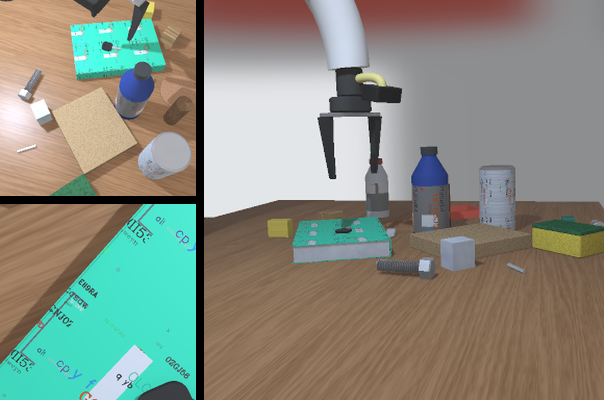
the book at (x=147, y=333)–the spot at (x=60, y=393) distance - 48 mm
the spot at (x=9, y=329)–the spot at (x=184, y=376) distance - 90 mm
the book at (x=147, y=333) depth - 212 mm
nearer to lens (the spot at (x=9, y=329) / the spot at (x=159, y=244)) - the spot at (x=159, y=244)
lens-to-spot at (x=60, y=393) distance - 220 mm
